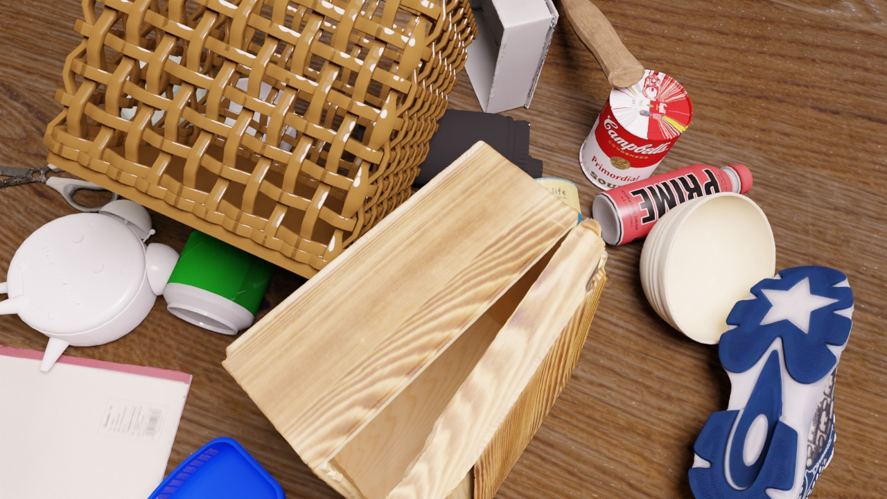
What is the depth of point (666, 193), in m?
0.674
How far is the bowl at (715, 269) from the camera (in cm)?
65.6
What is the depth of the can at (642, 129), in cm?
70.0
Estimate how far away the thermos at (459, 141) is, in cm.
69.6
